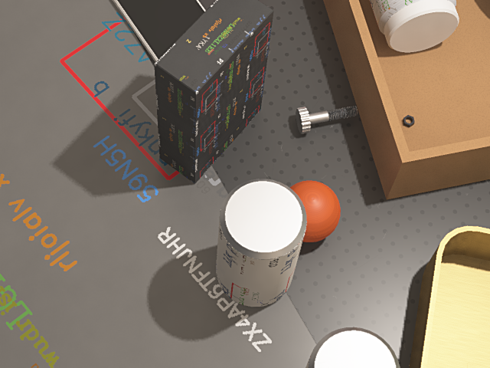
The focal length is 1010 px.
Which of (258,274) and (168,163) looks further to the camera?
(168,163)

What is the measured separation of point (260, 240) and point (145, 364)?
163 mm

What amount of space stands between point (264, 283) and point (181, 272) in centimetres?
9.8

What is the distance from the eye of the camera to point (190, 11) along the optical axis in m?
0.969

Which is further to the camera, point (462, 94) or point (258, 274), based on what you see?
point (462, 94)

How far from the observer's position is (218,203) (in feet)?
2.940

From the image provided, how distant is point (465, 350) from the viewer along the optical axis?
84.7cm

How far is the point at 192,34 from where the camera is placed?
77.7 centimetres

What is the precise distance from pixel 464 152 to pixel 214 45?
235mm

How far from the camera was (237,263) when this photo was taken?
2.535 ft

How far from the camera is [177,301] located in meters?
0.856

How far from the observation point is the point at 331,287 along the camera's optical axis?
86.8cm

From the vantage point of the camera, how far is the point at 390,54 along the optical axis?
967 millimetres

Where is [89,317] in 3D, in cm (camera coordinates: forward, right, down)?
(84.7, -13.0, 11.1)

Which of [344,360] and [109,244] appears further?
[109,244]

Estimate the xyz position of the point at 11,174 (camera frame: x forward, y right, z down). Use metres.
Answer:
(0.898, -0.207, -0.009)

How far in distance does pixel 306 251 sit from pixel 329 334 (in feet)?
0.532
